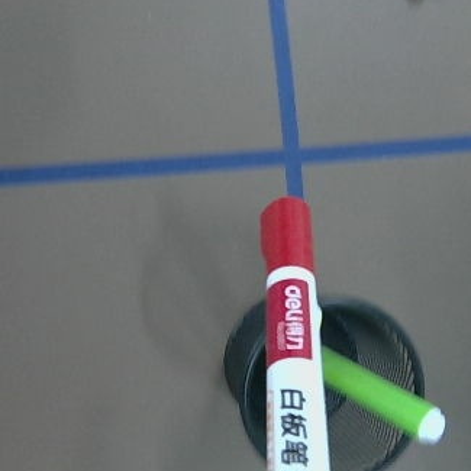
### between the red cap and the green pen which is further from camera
The green pen

